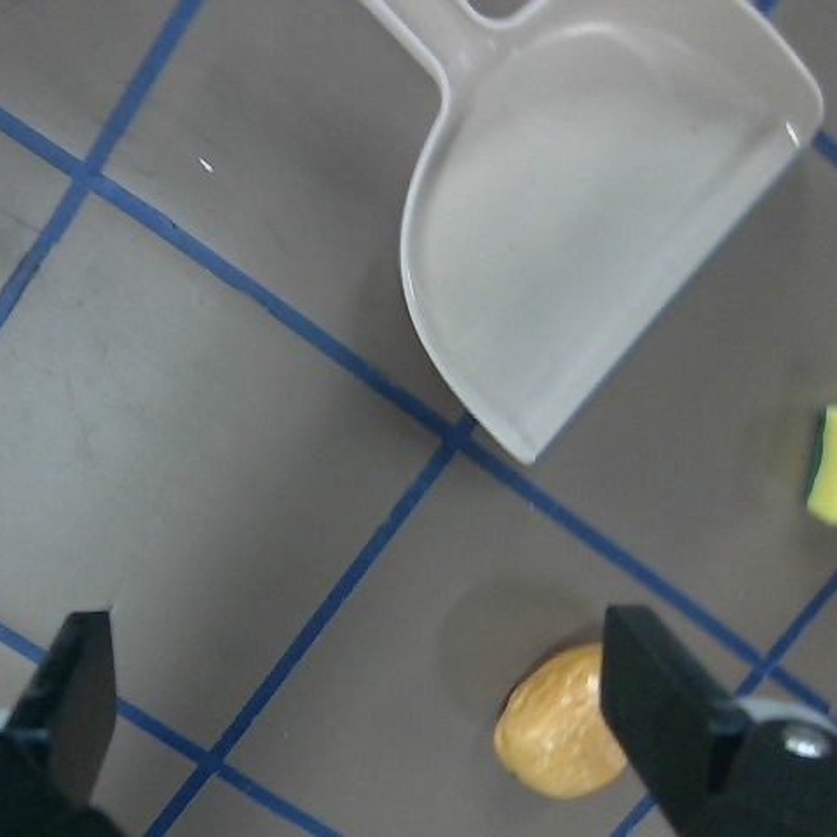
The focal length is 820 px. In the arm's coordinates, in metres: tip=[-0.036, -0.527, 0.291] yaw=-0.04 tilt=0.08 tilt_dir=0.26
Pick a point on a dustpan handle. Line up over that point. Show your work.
Dustpan handle: pixel (445, 34)
Going straight down, the gripper lands at: (290, 391)
Gap right in the picture: about 0.082 m
Gap up in the picture: about 0.182 m
Picture right, in the arm's axes = (cos(yaw), sin(yaw)) = (cos(-0.04), sin(-0.04)) = (0.999, -0.040)
Picture up, in the arm's axes = (-sin(yaw), cos(yaw)) = (0.040, 0.999)
Move = gap right * picture right + gap up * picture up = 0.082 * (0.999, -0.040) + 0.182 * (0.040, 0.999) = (0.089, 0.179) m
New position = tip + move = (-0.036, -0.527) + (0.089, 0.179) = (0.053, -0.348) m
Distance to move = sqrt(0.089^2 + 0.179^2) = 0.200 m
Already lined up (within 0.02 m)? 0.200 >= 0.02, so no
